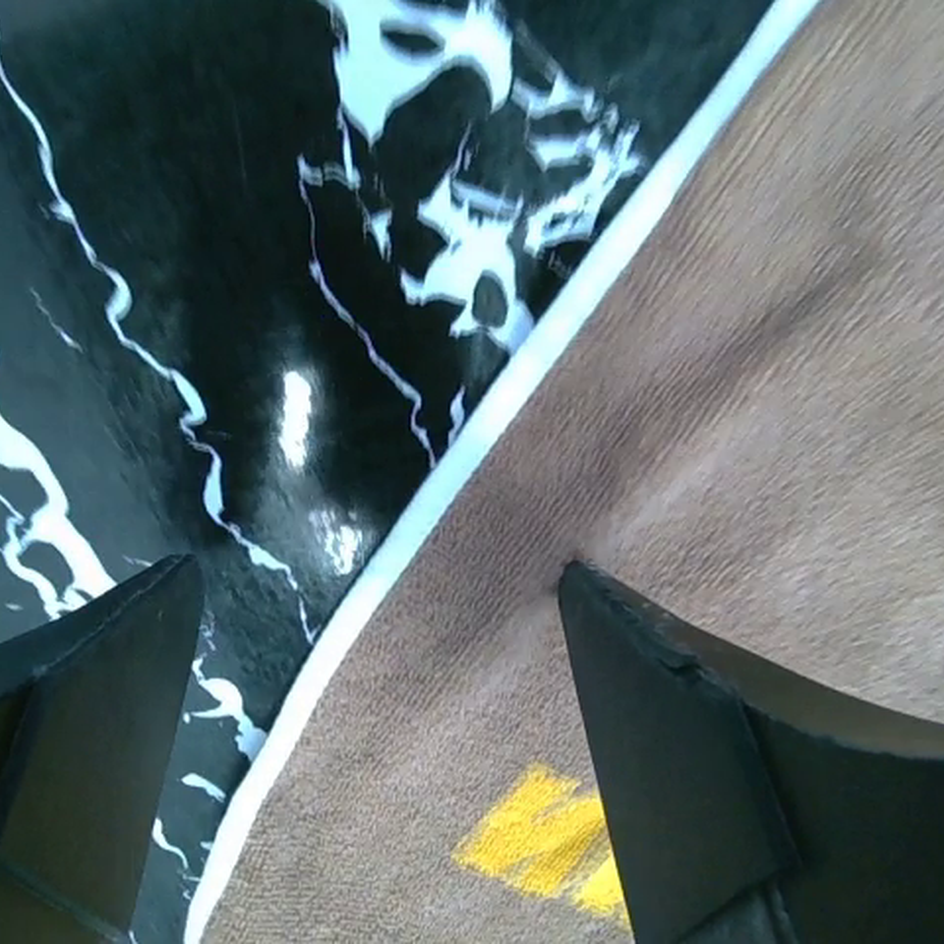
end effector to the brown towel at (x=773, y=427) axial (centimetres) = 1.7
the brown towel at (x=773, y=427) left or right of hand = right
